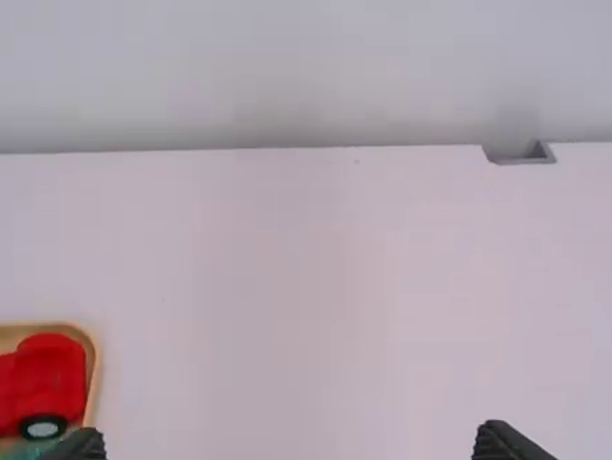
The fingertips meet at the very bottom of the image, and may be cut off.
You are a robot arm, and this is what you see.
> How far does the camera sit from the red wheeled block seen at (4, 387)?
About 0.315 metres
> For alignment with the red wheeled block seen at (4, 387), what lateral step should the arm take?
Left by 0.169 metres
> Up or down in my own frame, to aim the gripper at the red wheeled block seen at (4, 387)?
Down
